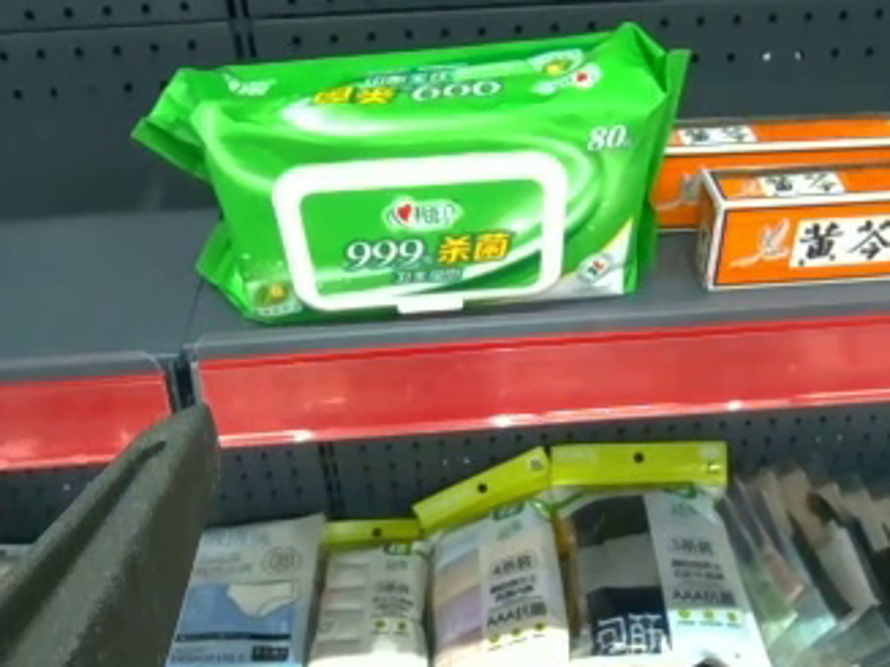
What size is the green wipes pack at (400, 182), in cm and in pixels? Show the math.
Real size ≈ 17.4 cm
Endpoints: (218, 201), (659, 155)
Apparent size = √((659 − 218)² + (201 − 155)²) = 443 px
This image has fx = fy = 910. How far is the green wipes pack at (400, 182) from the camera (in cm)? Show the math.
Distance from the camera = focal length × real size / apparent size = 910 × 17.4 / 443 = 35.7 cm
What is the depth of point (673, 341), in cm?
40.3
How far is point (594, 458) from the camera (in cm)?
79.5
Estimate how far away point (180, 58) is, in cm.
59.1
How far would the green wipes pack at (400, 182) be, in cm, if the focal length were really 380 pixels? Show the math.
Distance from the camera = focal length × real size / apparent size = 380 × 17.4 / 443 = 14.9 cm
